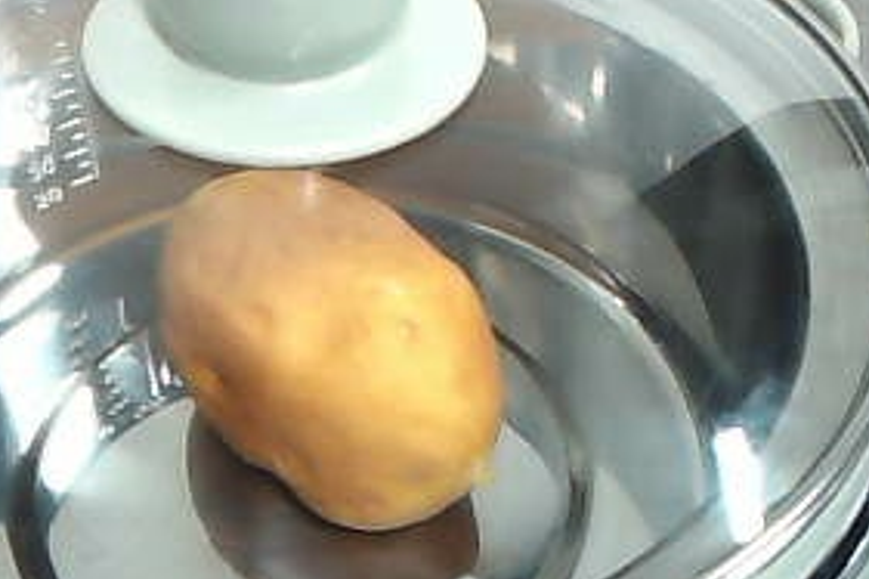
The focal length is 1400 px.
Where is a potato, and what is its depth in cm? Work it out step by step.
Position in the image: (329, 342)
Endpoints: (178, 210), (477, 475)
Apparent size = √((477 - 178)² + (475 - 210)²) = 400 px
Actual size ≈ 8.8 cm
Distance = focal length · actual size / apparent size = 1400 · 8.8 / 400 = 30.8 cm
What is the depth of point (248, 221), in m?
0.303
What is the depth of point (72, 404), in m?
0.355
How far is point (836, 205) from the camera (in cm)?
28.1
